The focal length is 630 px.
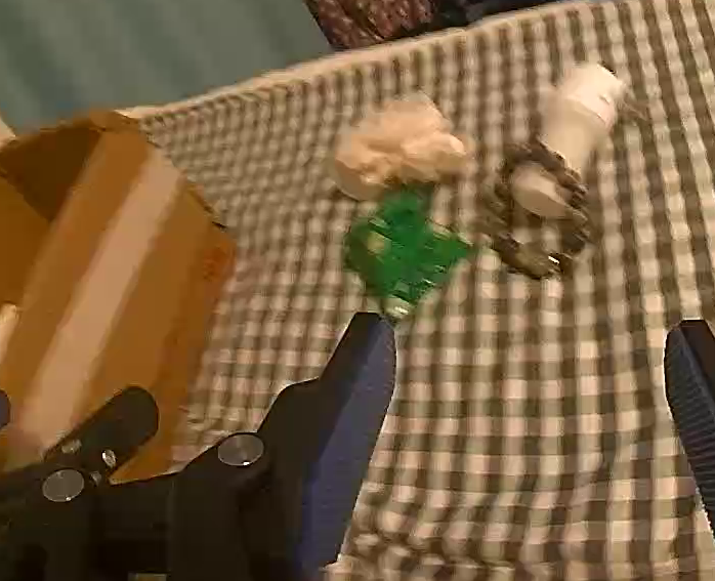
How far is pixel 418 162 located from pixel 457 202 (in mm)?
34

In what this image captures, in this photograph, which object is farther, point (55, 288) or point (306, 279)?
point (306, 279)

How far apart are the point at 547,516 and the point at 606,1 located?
0.344 meters

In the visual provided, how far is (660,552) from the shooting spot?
217 millimetres

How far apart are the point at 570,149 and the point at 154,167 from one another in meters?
0.259

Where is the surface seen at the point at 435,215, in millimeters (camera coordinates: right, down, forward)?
(48, -46, 383)

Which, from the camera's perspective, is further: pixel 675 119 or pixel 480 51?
pixel 480 51

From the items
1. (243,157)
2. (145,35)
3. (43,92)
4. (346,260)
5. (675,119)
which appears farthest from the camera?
(145,35)

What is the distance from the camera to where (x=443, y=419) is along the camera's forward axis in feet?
1.026

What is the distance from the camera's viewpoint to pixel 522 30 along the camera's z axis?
1.368ft

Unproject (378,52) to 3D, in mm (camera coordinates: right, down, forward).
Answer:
(13, -196, 501)

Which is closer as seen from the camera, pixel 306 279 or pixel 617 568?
pixel 617 568

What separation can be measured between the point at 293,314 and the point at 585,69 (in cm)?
23.4

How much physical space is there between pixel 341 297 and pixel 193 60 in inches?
35.34

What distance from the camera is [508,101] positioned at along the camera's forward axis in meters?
0.398

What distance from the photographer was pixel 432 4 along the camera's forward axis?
1.544 meters

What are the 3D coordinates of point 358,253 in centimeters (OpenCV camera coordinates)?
(0.0, -2.2, 38.4)

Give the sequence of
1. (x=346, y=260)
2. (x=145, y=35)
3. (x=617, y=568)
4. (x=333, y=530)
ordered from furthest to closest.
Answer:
(x=145, y=35) → (x=346, y=260) → (x=617, y=568) → (x=333, y=530)

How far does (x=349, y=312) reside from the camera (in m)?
0.380

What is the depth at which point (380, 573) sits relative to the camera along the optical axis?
284mm

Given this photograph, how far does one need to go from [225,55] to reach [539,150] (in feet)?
3.295

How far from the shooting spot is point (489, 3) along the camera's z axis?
143.0 centimetres

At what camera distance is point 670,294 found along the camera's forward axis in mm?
275
